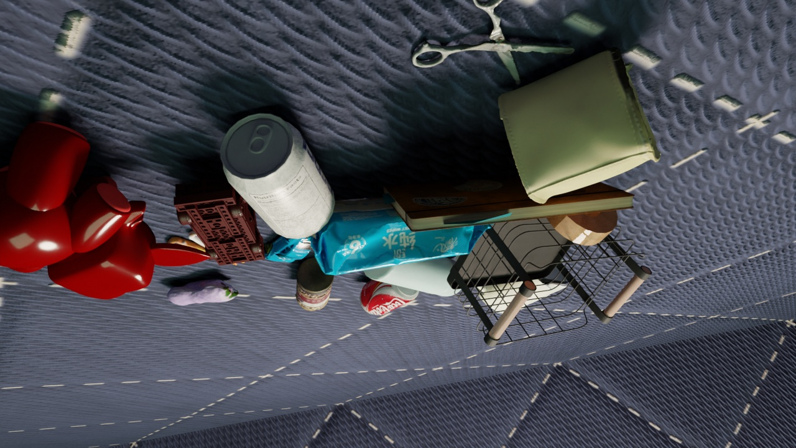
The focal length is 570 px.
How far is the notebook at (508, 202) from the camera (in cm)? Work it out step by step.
Endpoints: (394, 209), (628, 192)
Physical span: about 25.8 cm
Span in pixels = sqrt((628 - 394)^2 + (209 - 192)^2) = 235 px
Distance = focal length * physical span / span in pixels = 570 * 25.8 / 235 = 62.6 cm
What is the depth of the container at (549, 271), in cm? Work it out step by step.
Endpoints: (447, 281), (632, 244)
Physical span: about 26.1 cm
Span in pixels = sqrt((632 - 447)^2 + (281 - 244)^2) = 189 px
Distance = focal length * physical span / span in pixels = 570 * 26.1 / 189 = 78.7 cm
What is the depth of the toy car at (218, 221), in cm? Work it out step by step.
Endpoints: (187, 182), (256, 260)
Physical span: about 11.4 cm
Span in pixels = sqrt((256 - 187)^2 + (260 - 182)^2) = 104 px
Distance = focal length * physical span / span in pixels = 570 * 11.4 / 104 = 62.5 cm
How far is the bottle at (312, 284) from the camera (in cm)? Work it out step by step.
Endpoints: (314, 257), (314, 311)
Physical span: about 8.5 cm
Span in pixels = 311 - 257 = 54 px
Distance = focal length * physical span / span in pixels = 570 * 8.5 / 54 = 89.7 cm
